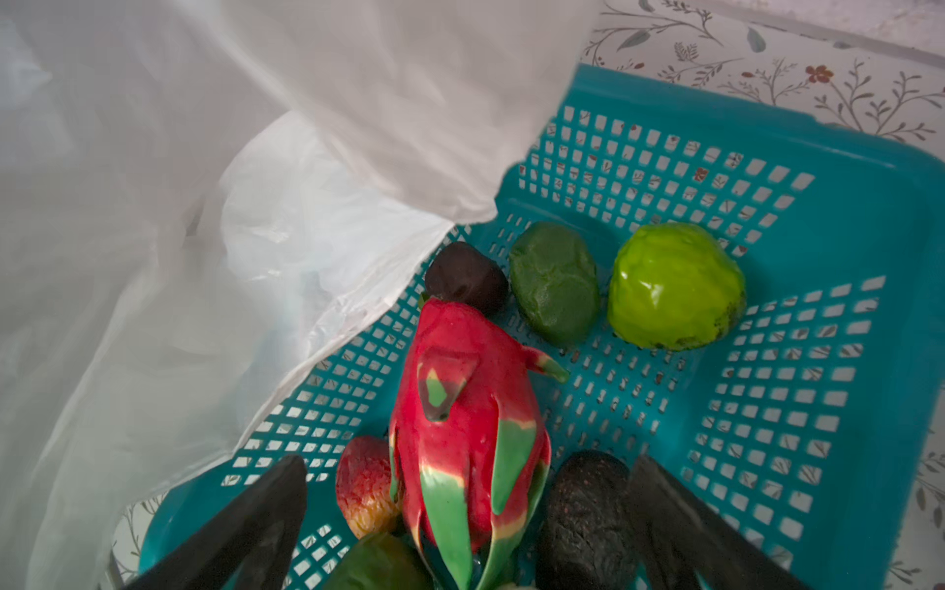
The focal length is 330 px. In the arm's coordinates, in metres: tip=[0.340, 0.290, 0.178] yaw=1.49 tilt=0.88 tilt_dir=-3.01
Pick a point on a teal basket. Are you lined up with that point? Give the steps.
Teal basket: pixel (767, 178)
Spot straight below the gripper: (501, 458)
Error right in the image: about 0.146 m
Error up in the image: about 0.125 m
Image right, in the arm's axes = (cos(yaw), sin(yaw)) = (cos(1.49), sin(1.49)) = (0.081, 0.997)
Image up, in the arm's axes = (-sin(yaw), cos(yaw)) = (-0.997, 0.081)
Move = error right * image right + error up * image up = 0.146 * (0.081, 0.997) + 0.125 * (-0.997, 0.081) = (-0.113, 0.156) m
Goal = tip + move = (0.340, 0.290) + (-0.113, 0.156) = (0.227, 0.446) m
Length of the move = sqrt((-0.113)^2 + 0.156^2) = 0.193 m
Lined up (within 0.02 m)? 0.193 >= 0.02, so no
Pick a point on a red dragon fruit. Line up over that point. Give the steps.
Red dragon fruit: pixel (465, 408)
Spot straight below the gripper: (501, 458)
Error right in the image: about -0.016 m
Error up in the image: about 0.020 m
Image right, in the arm's axes = (cos(yaw), sin(yaw)) = (cos(1.49), sin(1.49)) = (0.081, 0.997)
Image up, in the arm's axes = (-sin(yaw), cos(yaw)) = (-0.997, 0.081)
Move = error right * image right + error up * image up = -0.016 * (0.081, 0.997) + 0.020 * (-0.997, 0.081) = (-0.021, -0.014) m
Goal = tip + move = (0.340, 0.290) + (-0.021, -0.014) = (0.319, 0.276) m
Length of the move = sqrt((-0.021)^2 + (-0.014)^2) = 0.025 m
Lined up to begin with (within 0.02 m)? 0.025 >= 0.02, so no
